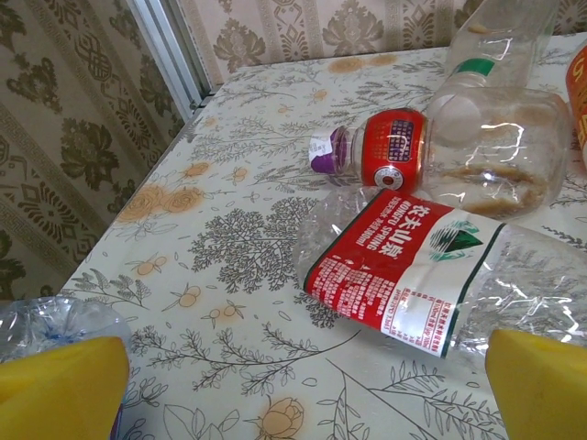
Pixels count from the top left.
Which is closest to the pincers, the crushed red-labelled bottle located at (413, 270) or the purple cap located at (323, 163)?
Closest is the crushed red-labelled bottle.
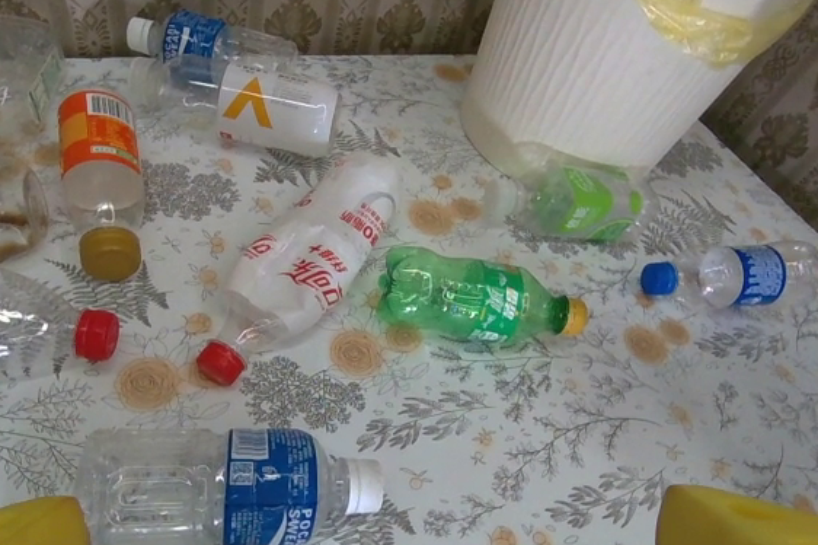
Which is closest to the pincers, the green bottle located at (462, 293) or the blue-labelled bottle located at (236, 488)?
Closest is the blue-labelled bottle.
